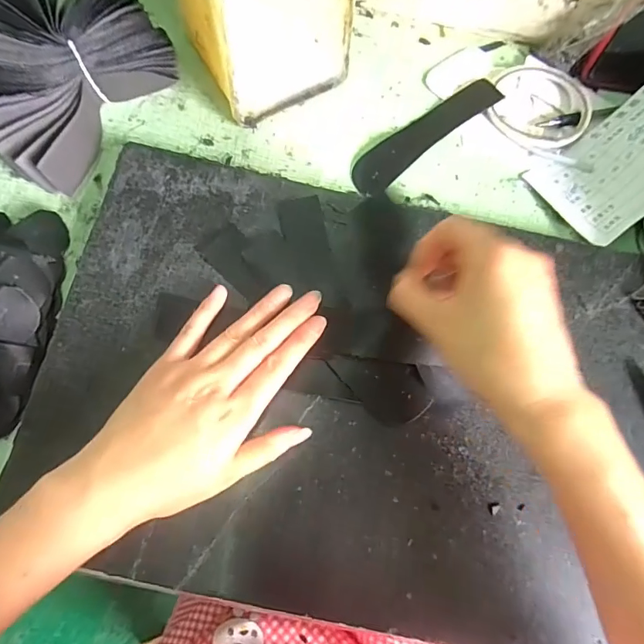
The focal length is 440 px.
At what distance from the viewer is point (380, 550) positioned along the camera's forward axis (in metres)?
0.285

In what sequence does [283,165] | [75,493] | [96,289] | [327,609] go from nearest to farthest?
[75,493] < [327,609] < [96,289] < [283,165]

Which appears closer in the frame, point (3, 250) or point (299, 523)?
point (299, 523)

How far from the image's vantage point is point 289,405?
0.302 m

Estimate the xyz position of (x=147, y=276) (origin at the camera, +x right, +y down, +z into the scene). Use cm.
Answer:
(-12.8, -3.3, 31.9)

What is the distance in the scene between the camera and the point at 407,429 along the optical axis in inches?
12.00

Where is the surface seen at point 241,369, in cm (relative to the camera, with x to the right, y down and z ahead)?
(-5.2, 3.1, 28.0)

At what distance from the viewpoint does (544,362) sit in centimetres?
22.3

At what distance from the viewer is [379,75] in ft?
1.327

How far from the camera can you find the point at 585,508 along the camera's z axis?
0.204 metres

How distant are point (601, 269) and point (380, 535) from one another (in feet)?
0.865

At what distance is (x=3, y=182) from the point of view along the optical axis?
354mm

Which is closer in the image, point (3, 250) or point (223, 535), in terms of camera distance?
point (223, 535)

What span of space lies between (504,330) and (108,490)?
0.737ft

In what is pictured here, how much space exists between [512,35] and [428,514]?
1.449 ft

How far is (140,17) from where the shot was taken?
0.365 m

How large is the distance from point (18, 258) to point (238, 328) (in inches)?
6.86

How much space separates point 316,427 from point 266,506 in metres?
0.061

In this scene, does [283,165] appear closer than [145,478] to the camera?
No

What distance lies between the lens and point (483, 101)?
15.63 inches

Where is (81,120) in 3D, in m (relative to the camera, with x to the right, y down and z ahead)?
(-0.189, -0.158, 0.343)

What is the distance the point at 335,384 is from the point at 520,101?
0.321m

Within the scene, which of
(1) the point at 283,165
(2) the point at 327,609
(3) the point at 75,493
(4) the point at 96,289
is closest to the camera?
(3) the point at 75,493
